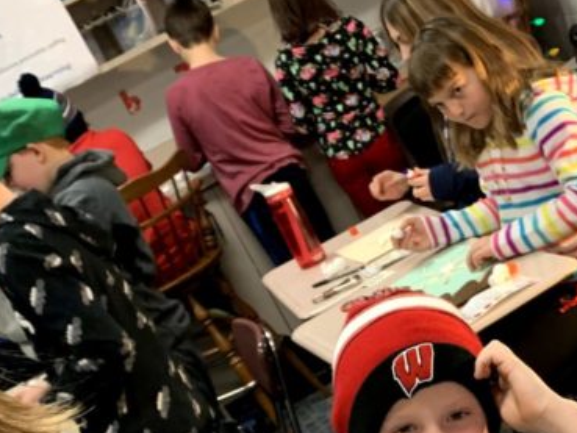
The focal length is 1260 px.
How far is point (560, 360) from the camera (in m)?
2.189
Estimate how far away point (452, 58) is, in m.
2.276
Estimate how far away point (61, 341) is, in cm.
199.0
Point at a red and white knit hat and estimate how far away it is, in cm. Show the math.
Position in the image: (397, 365)
Edge pixels: (332, 421), (458, 311)
Apparent size = sqrt((458 - 332)^2 + (421 - 311)^2) = 167 px
Physical size: about 18.0 cm
Distance from the camera = focal length * physical size / apparent size = 1260 * 18.0 / 167 = 135.8 cm
